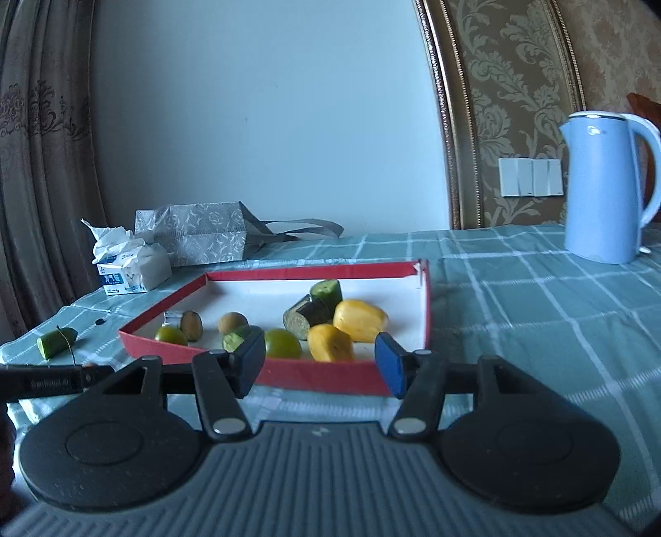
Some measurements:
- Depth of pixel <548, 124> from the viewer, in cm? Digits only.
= 51.8
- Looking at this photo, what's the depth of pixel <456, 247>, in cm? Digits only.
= 49.0
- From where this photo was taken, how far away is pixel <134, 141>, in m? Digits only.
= 0.914
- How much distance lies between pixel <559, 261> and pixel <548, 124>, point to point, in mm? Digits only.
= 405
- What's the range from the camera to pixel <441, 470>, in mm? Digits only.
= 43
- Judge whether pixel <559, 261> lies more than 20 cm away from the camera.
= Yes
